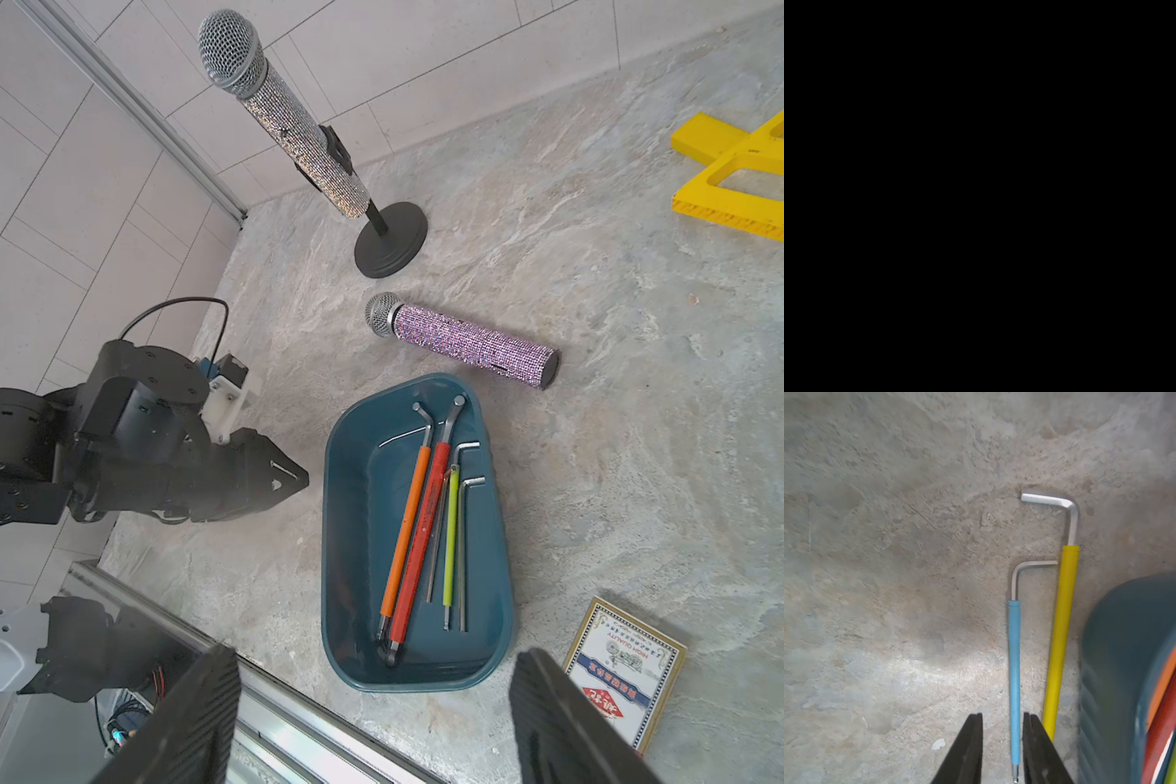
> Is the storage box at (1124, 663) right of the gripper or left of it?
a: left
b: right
b: right
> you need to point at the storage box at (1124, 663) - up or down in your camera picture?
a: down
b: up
b: up
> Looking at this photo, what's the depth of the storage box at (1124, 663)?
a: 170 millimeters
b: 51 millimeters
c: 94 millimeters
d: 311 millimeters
c: 94 millimeters
